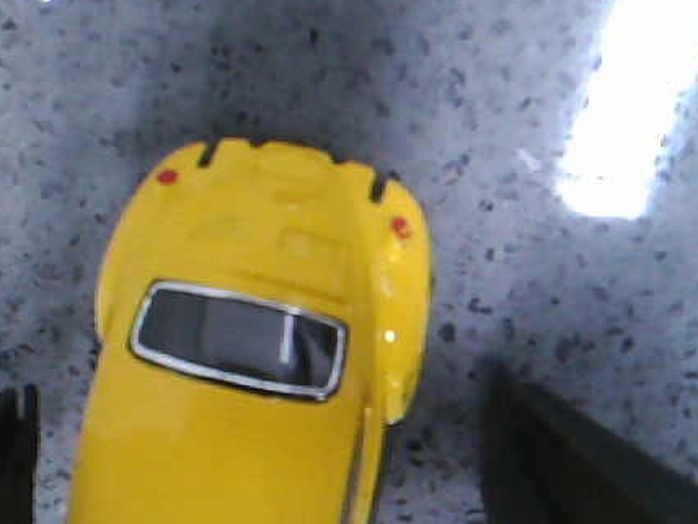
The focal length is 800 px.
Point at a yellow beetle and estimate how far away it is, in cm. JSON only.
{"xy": [266, 283], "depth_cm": 9.7}
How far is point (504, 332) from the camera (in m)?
0.121
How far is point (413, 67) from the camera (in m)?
0.114
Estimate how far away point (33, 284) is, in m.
0.137
